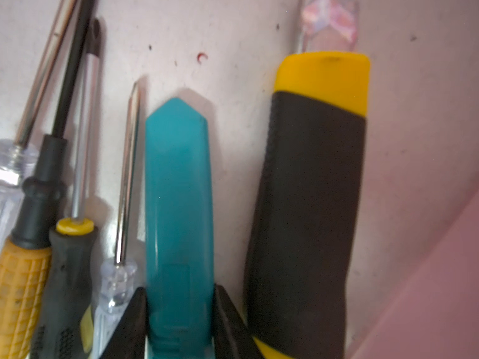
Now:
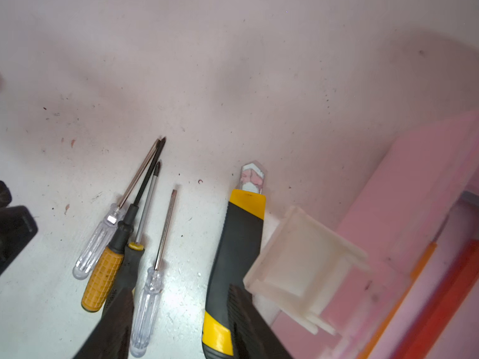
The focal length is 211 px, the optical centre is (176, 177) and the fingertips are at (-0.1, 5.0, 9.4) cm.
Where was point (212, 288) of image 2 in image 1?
[260, 293]
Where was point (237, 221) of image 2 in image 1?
[303, 137]
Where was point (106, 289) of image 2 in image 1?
[24, 326]
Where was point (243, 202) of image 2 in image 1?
[314, 82]
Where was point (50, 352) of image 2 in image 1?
out of view
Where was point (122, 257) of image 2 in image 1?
[48, 255]
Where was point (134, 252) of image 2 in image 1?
[70, 240]
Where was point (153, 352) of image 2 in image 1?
out of view
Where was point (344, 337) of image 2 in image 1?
out of view
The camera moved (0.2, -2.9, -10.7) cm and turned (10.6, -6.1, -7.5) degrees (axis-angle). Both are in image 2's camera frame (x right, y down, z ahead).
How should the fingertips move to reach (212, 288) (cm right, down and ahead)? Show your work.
In image 1: (260, 293)
Lens distortion: small
Without the rotation = (260, 293) rotated by (-10.6, 6.1, 7.5) degrees = (280, 373)
Disparity in y = 373 - 288 = 85 px
Pixels from centre = 373 - 177 = 196 px
Depth = (focal length * move down - pixels from centre * move ahead) / disparity = (211 * (-2.9) - 196 * (-10.7)) / 85 = (-611.9 - (-2097.2)) / 85 = 1485.3 / 85 = 17.5 cm
Right of the camera ~ 2.9 cm
Down from the camera ~ 8.6 cm
From the fingertips = (right, down, depth) - fingertips = (2.9, 8.6, 17.5) - (-0.1, 5.0, 9.4) = (3.0, 3.6, 8.1) cm
Is that point where the fingertips would close? no
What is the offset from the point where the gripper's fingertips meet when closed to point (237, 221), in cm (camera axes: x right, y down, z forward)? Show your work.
In image 1: (303, 137)
Lens distortion: small
Without the rotation = (303, 137) rotated by (-10.6, 6.1, 7.5) degrees = (336, 194)
Disparity in x = 336 - 237 = 99 px
Pixels from centre = 336 - 176 = 160 px
Depth = (focal length * move right - pixels from centre * move ahead) / disparity = (211 * 0.2 - 160 * (-10.7)) / 99 = (42.2 - (-1712)) / 99 = 1754.2 / 99 = 17.7 cm
Right of the camera ~ 5.1 cm
Down from the camera ~ 3.4 cm
From the fingertips = (right, down, depth) - fingertips = (5.1, 3.4, 17.7) - (-0.1, 5.0, 9.4) = (5.2, -1.6, 8.3) cm
Is that point where the fingertips would close? no
